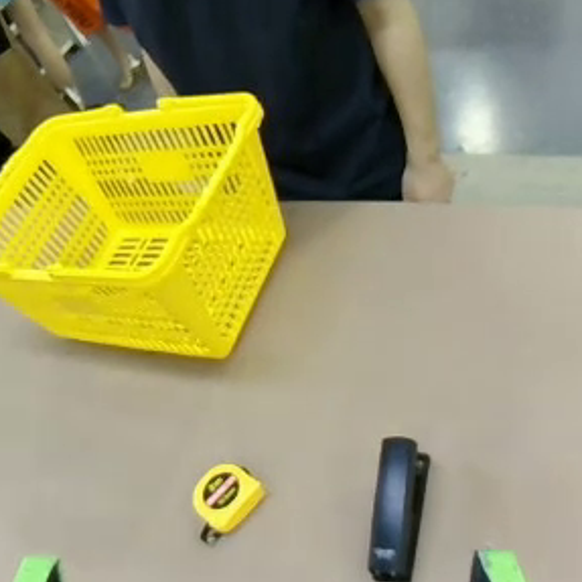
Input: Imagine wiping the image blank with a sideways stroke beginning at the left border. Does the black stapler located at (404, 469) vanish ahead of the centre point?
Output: no
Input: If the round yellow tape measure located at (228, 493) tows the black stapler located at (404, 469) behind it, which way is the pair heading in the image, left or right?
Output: left
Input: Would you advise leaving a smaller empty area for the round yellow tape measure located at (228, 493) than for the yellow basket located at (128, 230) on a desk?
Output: yes
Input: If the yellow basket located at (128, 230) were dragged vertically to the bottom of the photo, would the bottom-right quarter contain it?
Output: no
